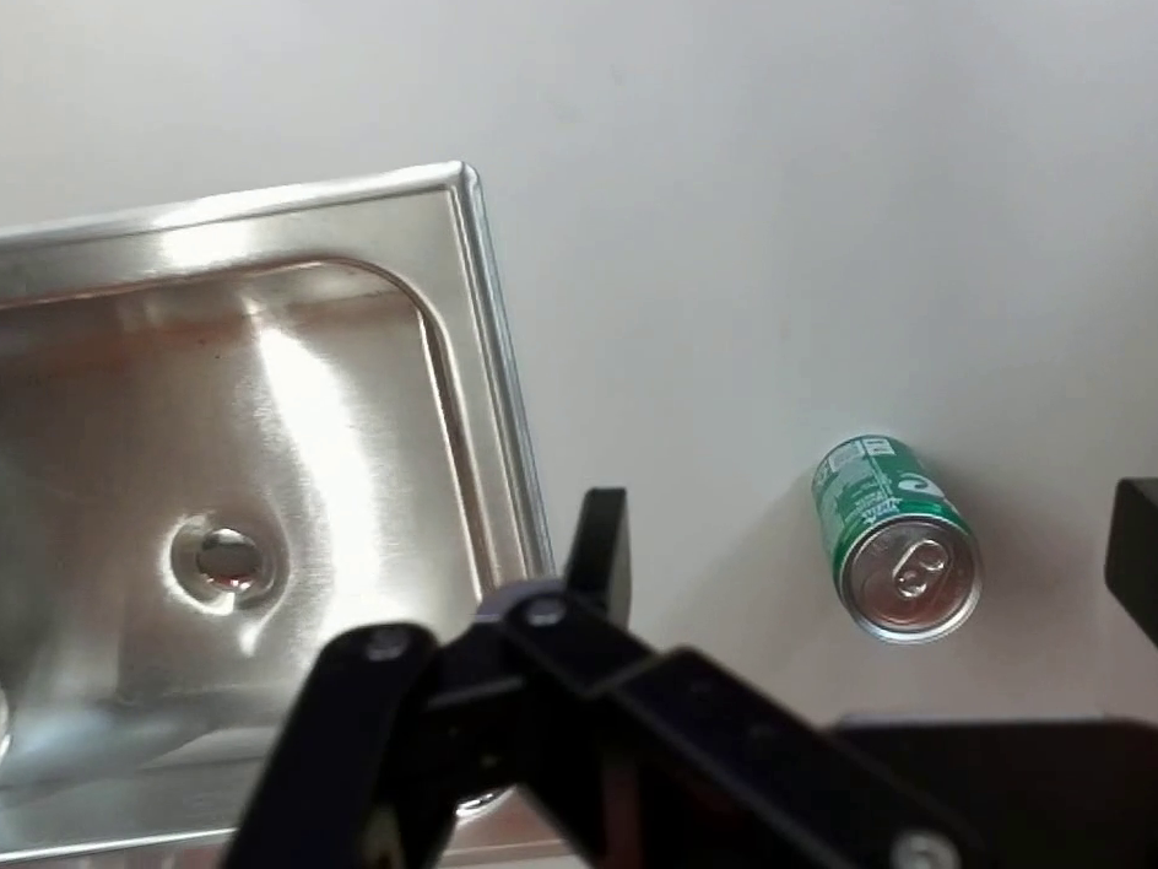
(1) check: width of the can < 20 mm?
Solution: no
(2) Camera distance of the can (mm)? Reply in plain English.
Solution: It's roughly 340 mm from the lens.
